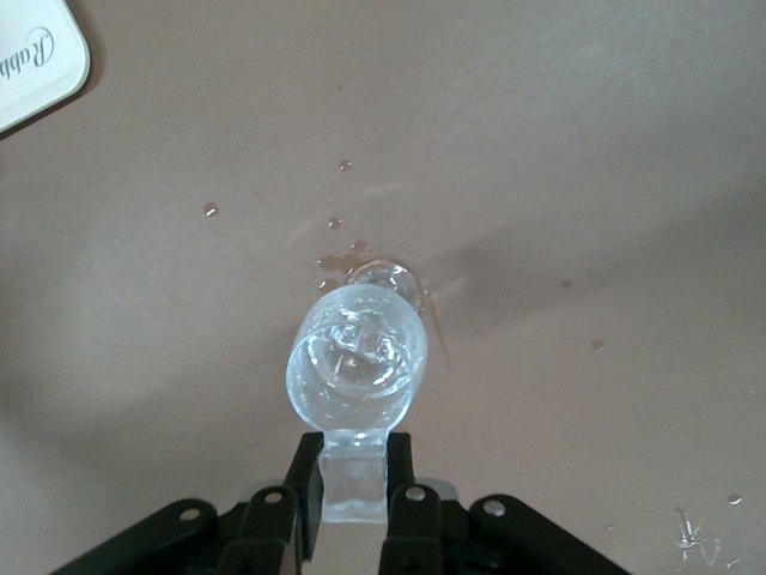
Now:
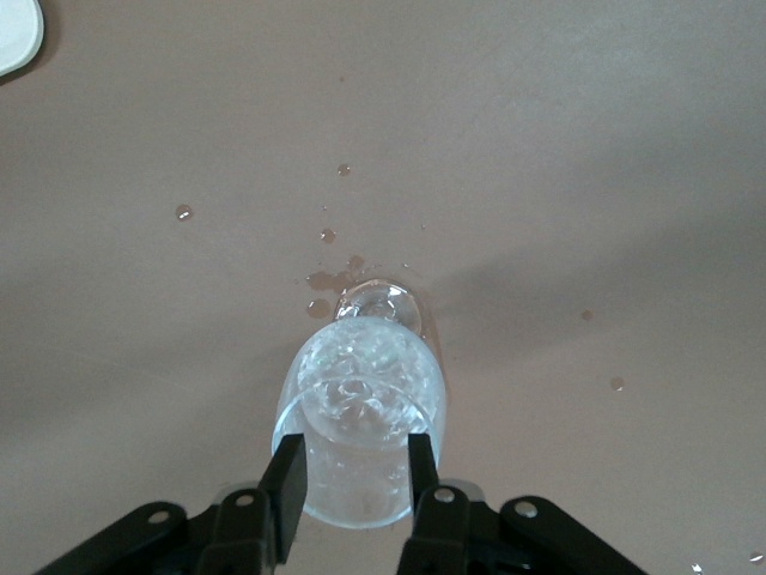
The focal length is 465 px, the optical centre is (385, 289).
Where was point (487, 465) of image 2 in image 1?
[484, 422]
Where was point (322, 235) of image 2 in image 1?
[330, 223]
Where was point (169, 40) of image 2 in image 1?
[192, 62]
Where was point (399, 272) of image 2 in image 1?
[398, 252]
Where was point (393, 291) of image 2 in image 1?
[393, 270]
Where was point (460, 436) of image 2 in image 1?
[458, 397]
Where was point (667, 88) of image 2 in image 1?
[628, 77]
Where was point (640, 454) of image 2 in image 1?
[623, 408]
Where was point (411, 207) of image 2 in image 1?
[405, 195]
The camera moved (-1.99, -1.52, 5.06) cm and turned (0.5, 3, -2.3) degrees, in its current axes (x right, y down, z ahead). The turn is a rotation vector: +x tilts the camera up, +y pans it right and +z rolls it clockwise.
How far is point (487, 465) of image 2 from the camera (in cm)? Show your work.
In image 1: (484, 422)
Lens distortion: small
Without the rotation = (484, 422) rotated by (-0.5, -3, 2.3) degrees = (454, 428)
Shift in y = 428 − 465 = -37 px
Pixels from centre = 428 − 289 = 139 px
Depth = (focal length × move down − pixels from centre × move ahead) ÷ shift = (465 × (-1.52) − 139 × 5.06) ÷ (-37) = (-706.8 − 703.34) ÷ (-37) = -1410.14 ÷ (-37) = 38.1 cm
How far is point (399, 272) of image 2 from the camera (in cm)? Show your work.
In image 1: (398, 252)
Lens distortion: small
Without the rotation = (398, 252) rotated by (-0.5, -3, 2.3) degrees = (375, 256)
Shift in x = 375 − 399 = -24 px
Pixels from centre = 375 − 385 = -10 px
Depth = (focal length × move right − pixels from centre × move ahead) ÷ shift = (465 × (-1.99) − (-10) × 5.06) ÷ (-24) = (-925.35 − (-50.6)) ÷ (-24) = -874.75 ÷ (-24) = 36.4 cm
